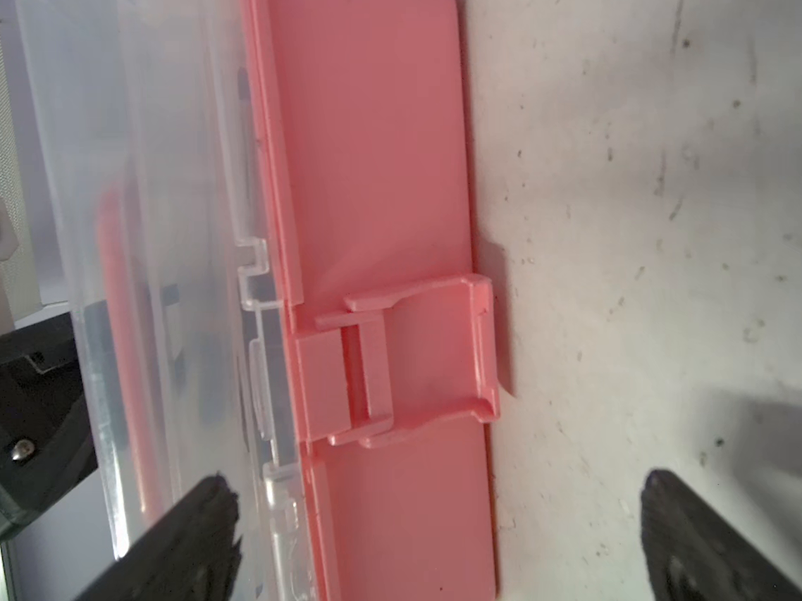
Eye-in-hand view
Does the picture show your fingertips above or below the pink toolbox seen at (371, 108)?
below
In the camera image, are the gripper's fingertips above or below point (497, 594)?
above
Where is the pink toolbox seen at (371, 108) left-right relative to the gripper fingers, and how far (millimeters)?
20 to the left
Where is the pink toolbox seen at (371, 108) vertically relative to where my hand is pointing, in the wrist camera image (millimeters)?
53 up
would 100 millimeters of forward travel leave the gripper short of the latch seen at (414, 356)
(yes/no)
no
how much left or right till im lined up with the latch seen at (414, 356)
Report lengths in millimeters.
7 to the left
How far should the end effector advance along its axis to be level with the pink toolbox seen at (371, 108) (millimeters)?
89
